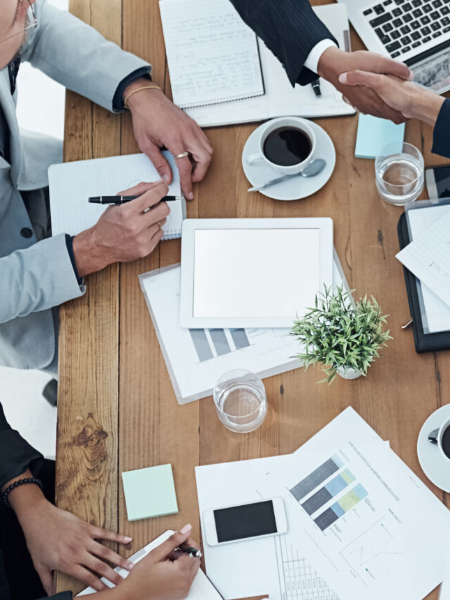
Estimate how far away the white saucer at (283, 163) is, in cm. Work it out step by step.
Opposite edges: (241, 158), (335, 158)
Real span ≈ 15.8 cm
Span in pixels = 335 - 241 = 94 px
Focal length ≈ 1190 px
Depth = focal length · real span / span in pixels = 1190 · 15.8 / 94 = 200.0 cm
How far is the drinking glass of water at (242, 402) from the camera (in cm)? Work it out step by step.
Opposite edges: (240, 370), (240, 434)
Real span ≈ 9.6 cm
Span in pixels = 434 - 370 = 64 px
Depth = focal length · real span / span in pixels = 1190 · 9.6 / 64 = 178.5 cm
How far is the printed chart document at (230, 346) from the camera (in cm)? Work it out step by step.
Opposite edges: (169, 266), (211, 395)
Real span ≈ 21.2 cm
Span in pixels = √((211 - 169)² + (395 - 266)²) = 136 px
Depth = focal length · real span / span in pixels = 1190 · 21.2 / 136 = 185.5 cm
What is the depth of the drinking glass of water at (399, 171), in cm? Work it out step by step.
Opposite edges: (404, 143), (404, 207)
Real span ≈ 10.6 cm
Span in pixels = 207 - 143 = 64 px
Depth = focal length · real span / span in pixels = 1190 · 10.6 / 64 = 197.1 cm
